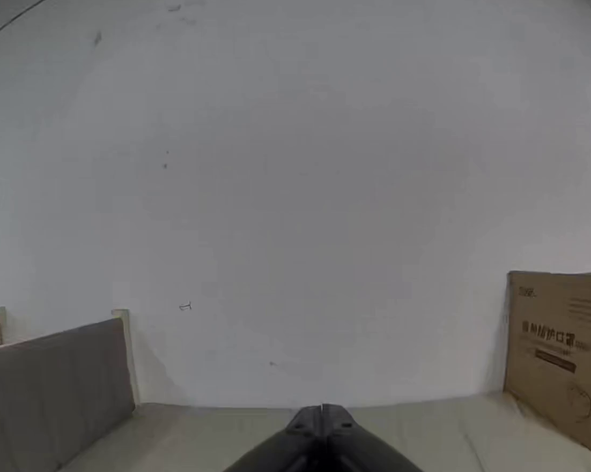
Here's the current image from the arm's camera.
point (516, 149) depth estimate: 42 inches.
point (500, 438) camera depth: 24 inches.
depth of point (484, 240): 40 inches.
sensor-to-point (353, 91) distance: 44 inches.
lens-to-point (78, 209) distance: 45 inches.
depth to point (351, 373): 39 inches.
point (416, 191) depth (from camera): 42 inches.
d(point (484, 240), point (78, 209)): 66 inches.
